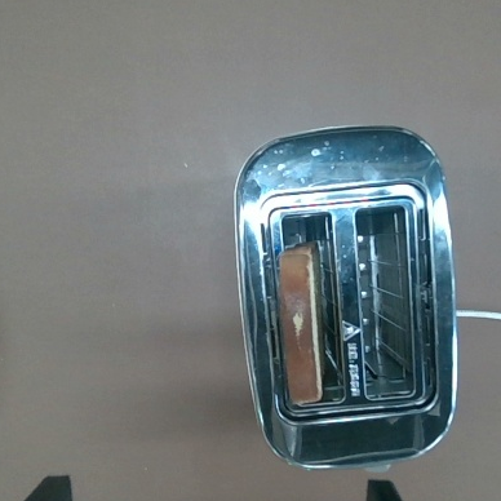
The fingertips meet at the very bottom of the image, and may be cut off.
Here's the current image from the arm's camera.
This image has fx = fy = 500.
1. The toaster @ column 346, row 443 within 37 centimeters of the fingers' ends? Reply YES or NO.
YES
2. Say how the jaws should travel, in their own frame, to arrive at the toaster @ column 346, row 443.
8.0 centimeters to the right, 6.6 centimeters down, 20.6 centimeters forward
